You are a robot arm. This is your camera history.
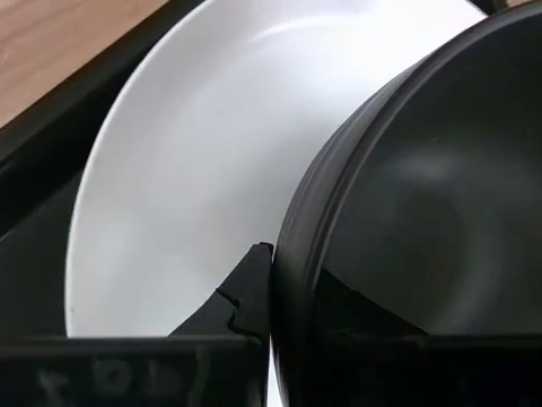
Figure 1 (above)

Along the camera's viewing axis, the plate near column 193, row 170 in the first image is 13.9 cm out.
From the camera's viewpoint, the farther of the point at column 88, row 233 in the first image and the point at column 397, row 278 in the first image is the point at column 397, row 278 in the first image.
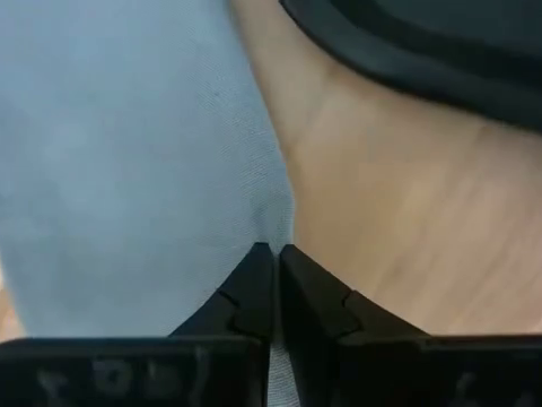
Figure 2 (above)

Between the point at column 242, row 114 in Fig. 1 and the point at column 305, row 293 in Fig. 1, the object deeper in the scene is the point at column 242, row 114 in Fig. 1.
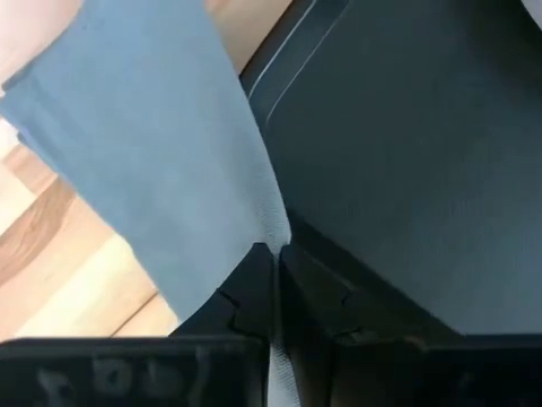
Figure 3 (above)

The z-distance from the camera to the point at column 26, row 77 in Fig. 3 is 18.0 cm.
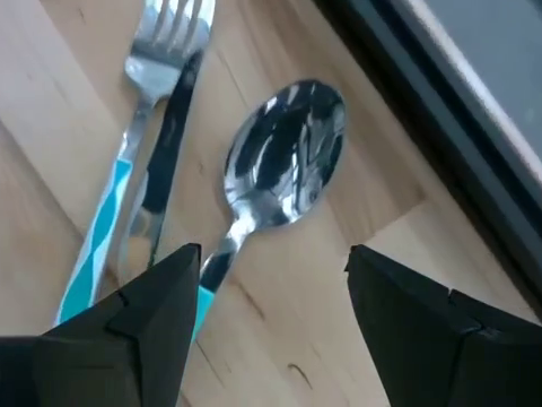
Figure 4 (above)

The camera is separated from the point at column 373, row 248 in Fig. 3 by 20.6 cm.
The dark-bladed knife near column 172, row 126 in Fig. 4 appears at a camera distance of 14.0 cm.
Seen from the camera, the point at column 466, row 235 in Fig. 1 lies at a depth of 14.6 cm.
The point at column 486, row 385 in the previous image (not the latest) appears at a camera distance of 3.9 cm.
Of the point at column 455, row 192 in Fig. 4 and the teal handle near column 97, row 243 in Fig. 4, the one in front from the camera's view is the teal handle near column 97, row 243 in Fig. 4.
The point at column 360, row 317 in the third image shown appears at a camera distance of 6.5 cm.
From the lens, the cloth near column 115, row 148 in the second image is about 13.4 cm away.
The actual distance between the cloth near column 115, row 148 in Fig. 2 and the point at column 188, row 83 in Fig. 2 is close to 3.8 cm.
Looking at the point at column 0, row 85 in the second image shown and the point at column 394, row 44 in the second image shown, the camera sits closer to the point at column 394, row 44 in the second image shown.
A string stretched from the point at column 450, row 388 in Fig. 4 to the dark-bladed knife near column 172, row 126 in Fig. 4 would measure 11.9 cm.
